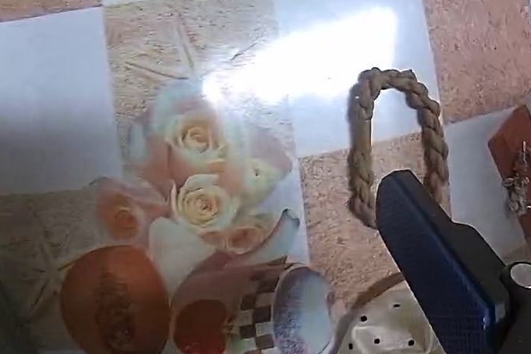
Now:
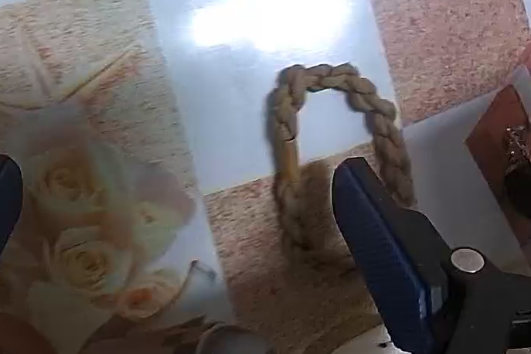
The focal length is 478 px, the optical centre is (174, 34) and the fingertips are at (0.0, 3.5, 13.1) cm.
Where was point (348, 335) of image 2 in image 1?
[393, 282]
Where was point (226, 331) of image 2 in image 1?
[301, 272]
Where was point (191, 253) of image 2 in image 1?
[284, 202]
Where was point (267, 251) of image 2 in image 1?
[339, 207]
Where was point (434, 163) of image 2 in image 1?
[464, 154]
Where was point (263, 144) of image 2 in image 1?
[345, 122]
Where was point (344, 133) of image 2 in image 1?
[402, 122]
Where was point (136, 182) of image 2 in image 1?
[251, 142]
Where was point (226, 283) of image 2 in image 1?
[307, 230]
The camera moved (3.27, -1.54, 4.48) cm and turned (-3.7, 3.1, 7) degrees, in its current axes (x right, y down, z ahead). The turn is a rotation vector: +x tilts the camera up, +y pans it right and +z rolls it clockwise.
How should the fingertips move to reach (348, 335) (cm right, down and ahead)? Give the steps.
Match in image 1: (393, 282)
Lens distortion: too large to triangulate
Depth by eye ≈ 11.8 cm
Right of the camera ≈ 5.3 cm
Down from the camera ≈ 9.2 cm
From the fingertips = (right, down, depth) − fingertips = (5.3, 9.2, 11.8) − (0.0, 3.5, 13.1) = (5.3, 5.7, -1.3) cm
Is that point where the fingertips would close? no
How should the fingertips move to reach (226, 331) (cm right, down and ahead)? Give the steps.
Match in image 1: (301, 272)
Lens distortion: too large to triangulate
Depth by eye ≈ 12.1 cm
Right of the camera ≈ 1.5 cm
Down from the camera ≈ 8.8 cm
From the fingertips = (right, down, depth) − fingertips = (1.5, 8.8, 12.1) − (0.0, 3.5, 13.1) = (1.5, 5.3, -1.0) cm
Is that point where the fingertips would close? no
